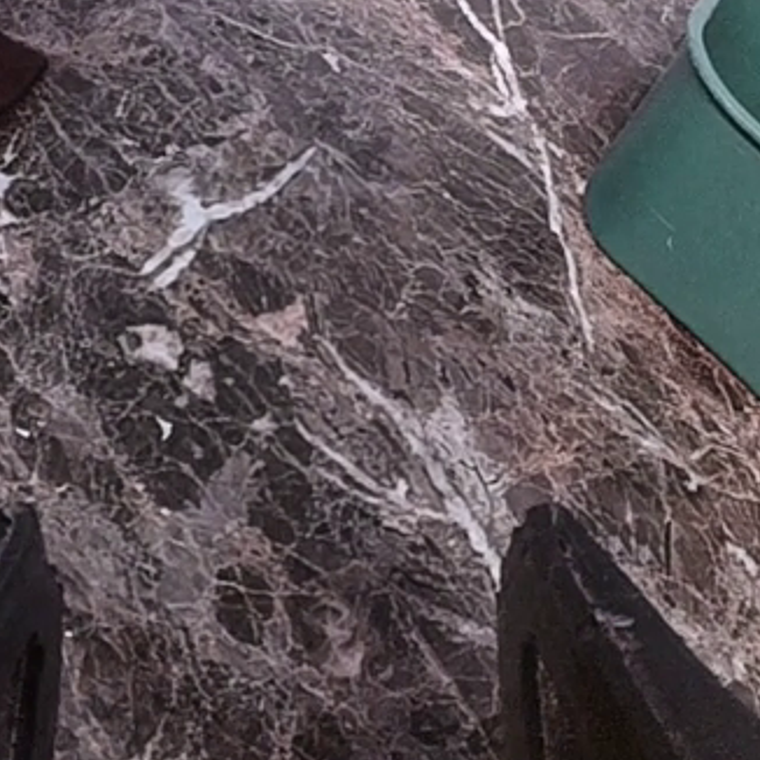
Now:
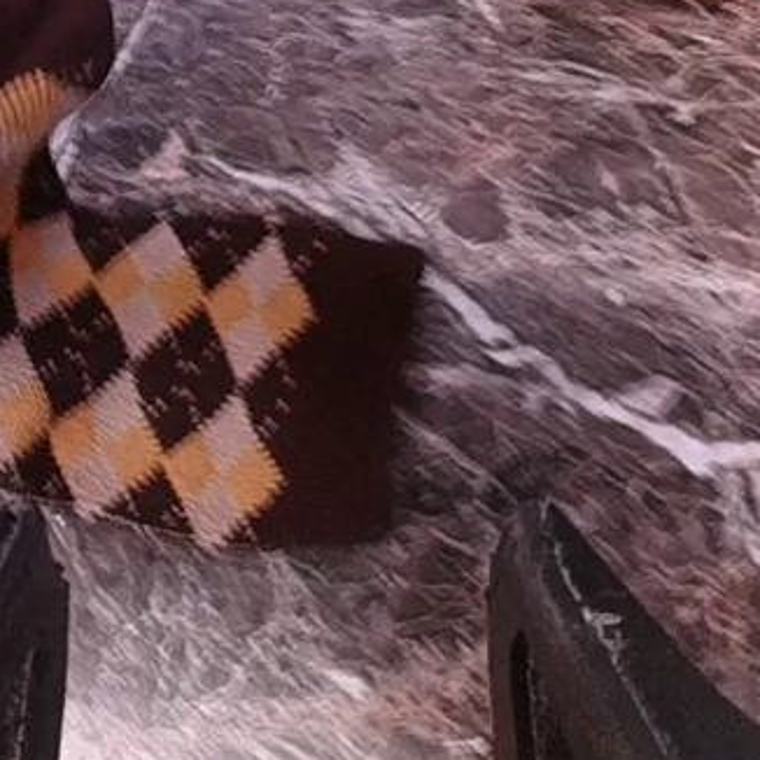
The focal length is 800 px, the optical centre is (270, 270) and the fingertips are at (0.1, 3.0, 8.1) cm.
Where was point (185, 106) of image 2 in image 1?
[318, 279]
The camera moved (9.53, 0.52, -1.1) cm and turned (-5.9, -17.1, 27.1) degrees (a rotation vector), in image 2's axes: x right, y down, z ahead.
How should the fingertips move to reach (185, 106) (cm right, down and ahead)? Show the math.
In image 1: (318, 279)
Lens distortion: small
Corrected for the turn = (318, 279) rotated by (5.9, 17.1, -27.1) degrees = (540, 114)
Disparity in x = 540 - 185 = 355 px
Pixels from centre = 540 - 270 = 270 px
Depth = (focal length × move right - pixels from centre × move ahead) / disparity = (800 × 9.53 - 270 × (-1.1)) / 355 = (7624 - (-297)) / 355 = 7921 / 355 = 22.3 cm
Right of the camera = (x - centre x) × depth / focal length = (185 - 270) × 22.3 / 800 = -2.4 cm
Down from the camera = (y - centre y) × depth / focal length = (106 - 270) × 22.3 / 800 = -4.6 cm
Offset = (right, down, depth) - fingertips = (-2.4, -4.6, 22.3) - (0.1, 3.0, 8.1) = (-2.5, -7.6, 14.2) cm
Between the fingers? no
